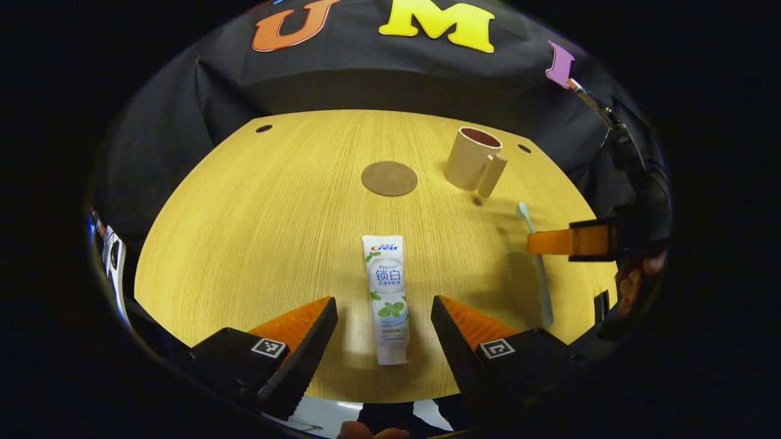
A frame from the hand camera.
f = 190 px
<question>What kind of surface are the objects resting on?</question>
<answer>A light wood-grain tabletop</answer>
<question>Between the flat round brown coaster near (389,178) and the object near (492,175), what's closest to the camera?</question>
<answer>the object near (492,175)</answer>
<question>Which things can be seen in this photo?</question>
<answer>A tube of toothpaste, a mug, a toothbrush, a round brown disc, colorful letters and black-and-orange grippers are in view.</answer>
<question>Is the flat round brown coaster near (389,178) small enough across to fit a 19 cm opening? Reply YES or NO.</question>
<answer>YES</answer>
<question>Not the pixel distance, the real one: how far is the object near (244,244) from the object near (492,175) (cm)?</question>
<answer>35.6 cm</answer>
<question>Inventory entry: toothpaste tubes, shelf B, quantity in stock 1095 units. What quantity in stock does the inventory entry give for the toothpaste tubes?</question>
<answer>1095 units</answer>
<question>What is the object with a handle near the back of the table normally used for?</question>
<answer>It is a mug, normally used for drinking.</answer>
